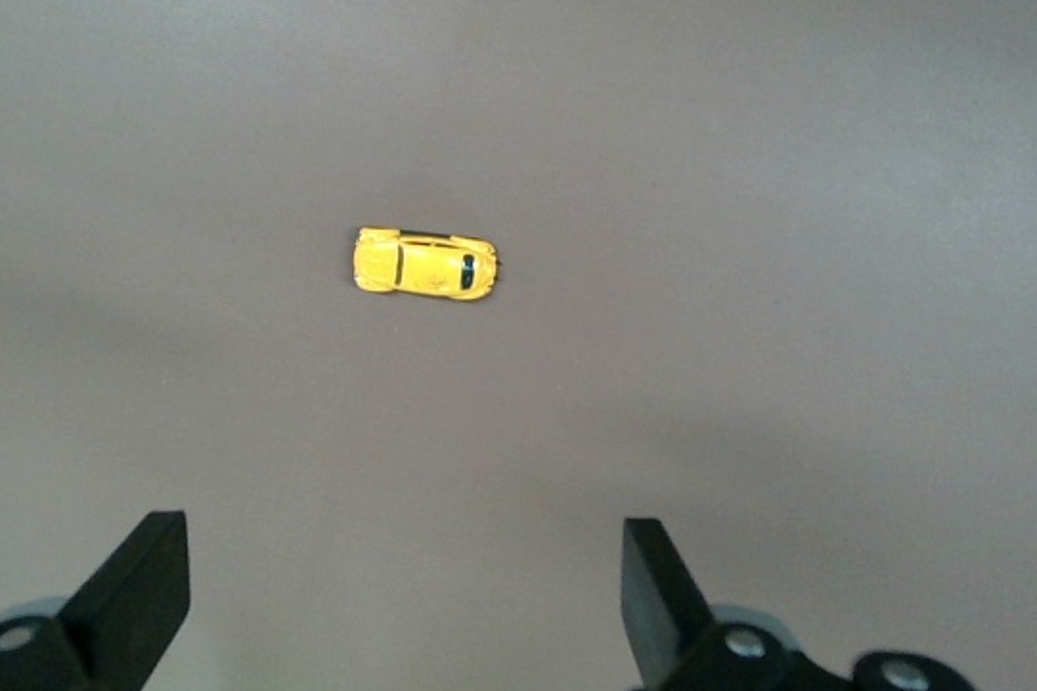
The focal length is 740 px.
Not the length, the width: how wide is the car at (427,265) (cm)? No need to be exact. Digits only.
4
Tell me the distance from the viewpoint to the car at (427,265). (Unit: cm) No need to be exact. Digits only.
53
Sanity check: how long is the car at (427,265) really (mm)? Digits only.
108
